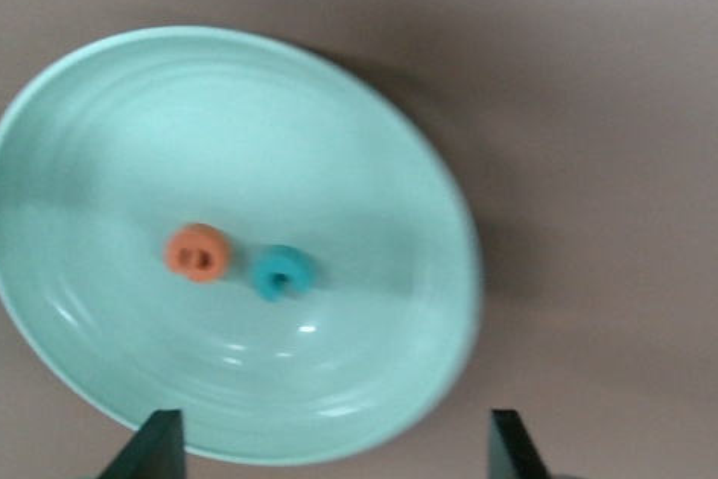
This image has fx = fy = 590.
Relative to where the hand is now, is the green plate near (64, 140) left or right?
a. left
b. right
a. left
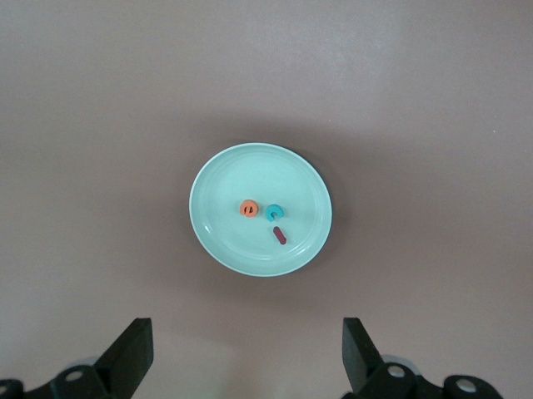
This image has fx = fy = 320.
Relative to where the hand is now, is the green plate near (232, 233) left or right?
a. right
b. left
b. left
